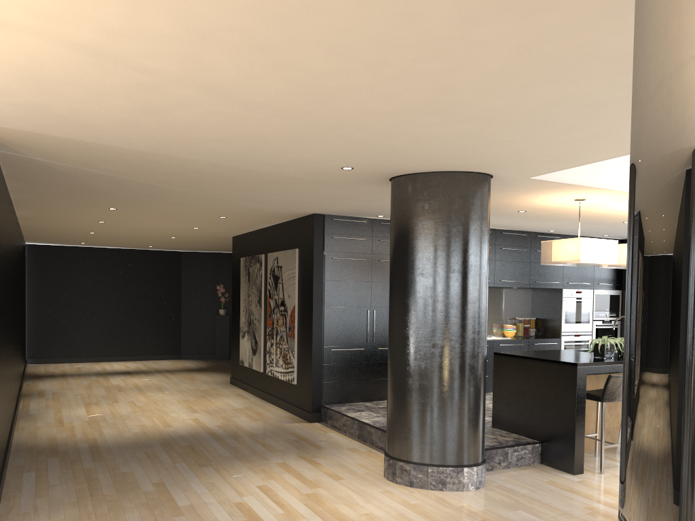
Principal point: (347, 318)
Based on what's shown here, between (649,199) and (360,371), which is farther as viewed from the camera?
(360,371)

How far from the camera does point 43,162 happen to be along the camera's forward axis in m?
4.98

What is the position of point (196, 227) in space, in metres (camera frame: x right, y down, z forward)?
(-2.44, -1.46, 9.68)

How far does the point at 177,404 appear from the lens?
29.5 feet

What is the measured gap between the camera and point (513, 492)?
515cm

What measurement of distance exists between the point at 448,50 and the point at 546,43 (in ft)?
1.33

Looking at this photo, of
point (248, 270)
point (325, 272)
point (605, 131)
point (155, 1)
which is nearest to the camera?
point (155, 1)

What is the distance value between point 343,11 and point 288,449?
4.99 meters

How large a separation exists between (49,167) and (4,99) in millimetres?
1957

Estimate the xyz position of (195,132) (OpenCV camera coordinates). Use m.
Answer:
(-1.01, -1.23, 3.98)

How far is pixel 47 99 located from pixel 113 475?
343cm

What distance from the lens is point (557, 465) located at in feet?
19.3

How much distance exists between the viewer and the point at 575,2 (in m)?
2.16

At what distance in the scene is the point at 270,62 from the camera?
276 centimetres

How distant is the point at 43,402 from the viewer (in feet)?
29.4

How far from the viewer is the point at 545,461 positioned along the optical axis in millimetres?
6010

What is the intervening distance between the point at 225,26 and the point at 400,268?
3126 millimetres

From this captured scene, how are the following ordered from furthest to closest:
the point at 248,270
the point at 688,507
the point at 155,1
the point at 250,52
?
the point at 248,270, the point at 250,52, the point at 155,1, the point at 688,507

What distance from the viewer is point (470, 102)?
3284mm

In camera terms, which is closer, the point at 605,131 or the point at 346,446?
the point at 605,131

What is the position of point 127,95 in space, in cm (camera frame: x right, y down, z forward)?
(-120, -121, 325)

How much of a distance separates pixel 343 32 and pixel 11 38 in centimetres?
141

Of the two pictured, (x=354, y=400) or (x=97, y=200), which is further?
(x=354, y=400)
